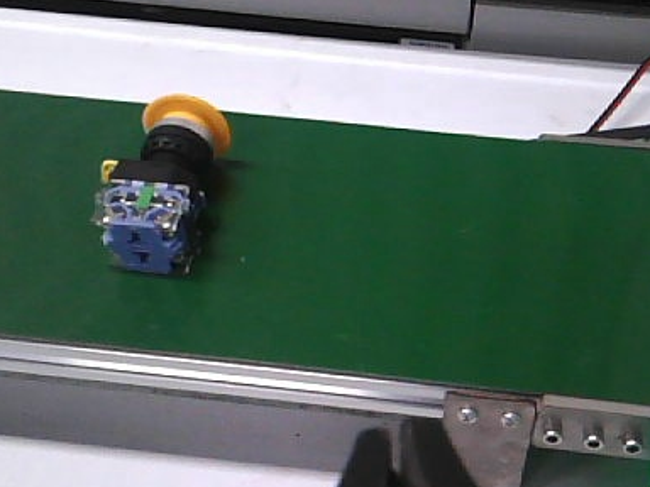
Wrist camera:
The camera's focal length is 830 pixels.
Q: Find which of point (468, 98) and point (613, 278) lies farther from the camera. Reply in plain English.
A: For point (468, 98) versus point (613, 278), the deeper object is point (468, 98).
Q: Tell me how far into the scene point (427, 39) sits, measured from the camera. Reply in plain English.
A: In this image, the depth of point (427, 39) is roughly 532 mm.
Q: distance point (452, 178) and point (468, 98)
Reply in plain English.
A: Point (452, 178) and point (468, 98) are 150 mm apart.
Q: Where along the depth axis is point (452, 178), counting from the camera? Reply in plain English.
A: Point (452, 178) is at a depth of 358 mm.
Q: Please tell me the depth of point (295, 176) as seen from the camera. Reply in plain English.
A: The distance between the lens and point (295, 176) is 362 mm.
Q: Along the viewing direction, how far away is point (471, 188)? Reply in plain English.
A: In this image, the depth of point (471, 188) is roughly 354 mm.
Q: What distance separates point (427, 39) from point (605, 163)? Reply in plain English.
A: The segment joining point (427, 39) and point (605, 163) has a length of 204 mm.
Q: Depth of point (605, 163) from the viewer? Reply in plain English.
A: Relative to the camera, point (605, 163) sits at a depth of 361 mm.
